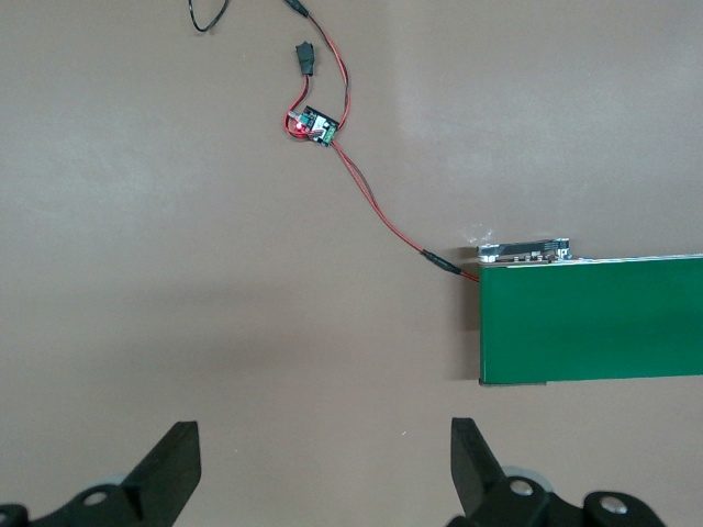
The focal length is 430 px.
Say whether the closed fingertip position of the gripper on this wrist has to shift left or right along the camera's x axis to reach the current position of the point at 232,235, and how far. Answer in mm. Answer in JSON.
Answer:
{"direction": "left", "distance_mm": 158}

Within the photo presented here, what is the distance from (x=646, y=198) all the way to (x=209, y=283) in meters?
0.603

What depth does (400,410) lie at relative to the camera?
61.4cm

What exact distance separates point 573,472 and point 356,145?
0.566 m

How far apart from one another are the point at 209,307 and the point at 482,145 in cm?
43.5

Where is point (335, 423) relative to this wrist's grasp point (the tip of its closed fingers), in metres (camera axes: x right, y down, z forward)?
(-0.018, 0.164, 0.456)

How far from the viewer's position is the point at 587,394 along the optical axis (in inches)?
23.71

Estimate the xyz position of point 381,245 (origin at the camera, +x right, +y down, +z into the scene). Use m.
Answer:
(0.036, -0.031, 0.581)

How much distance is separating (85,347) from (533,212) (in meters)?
0.662

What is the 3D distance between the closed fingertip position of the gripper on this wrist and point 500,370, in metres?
0.416

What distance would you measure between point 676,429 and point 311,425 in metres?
0.525

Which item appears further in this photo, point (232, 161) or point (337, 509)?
point (337, 509)

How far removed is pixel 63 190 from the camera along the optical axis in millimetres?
582

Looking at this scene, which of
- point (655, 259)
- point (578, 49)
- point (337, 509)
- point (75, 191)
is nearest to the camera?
point (655, 259)

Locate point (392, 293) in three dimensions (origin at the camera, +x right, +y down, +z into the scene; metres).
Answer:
(0.052, 0.035, 0.590)

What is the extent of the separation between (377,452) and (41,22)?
74.1 centimetres

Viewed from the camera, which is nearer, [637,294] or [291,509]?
[637,294]

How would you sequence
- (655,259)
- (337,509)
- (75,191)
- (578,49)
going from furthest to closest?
(337,509) > (75,191) > (578,49) > (655,259)

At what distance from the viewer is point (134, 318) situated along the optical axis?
1.991 feet

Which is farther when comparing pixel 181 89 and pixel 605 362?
pixel 181 89

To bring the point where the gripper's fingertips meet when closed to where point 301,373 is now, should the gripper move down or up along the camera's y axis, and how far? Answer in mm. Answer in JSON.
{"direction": "down", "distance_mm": 89}

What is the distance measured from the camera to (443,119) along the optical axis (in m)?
0.554

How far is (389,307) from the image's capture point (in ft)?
1.945

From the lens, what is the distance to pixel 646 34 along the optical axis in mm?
531

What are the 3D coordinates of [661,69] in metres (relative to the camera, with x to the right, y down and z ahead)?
(0.390, -0.252, 0.537)

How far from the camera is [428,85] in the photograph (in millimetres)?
549

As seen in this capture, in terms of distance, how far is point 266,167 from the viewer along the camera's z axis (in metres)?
0.570
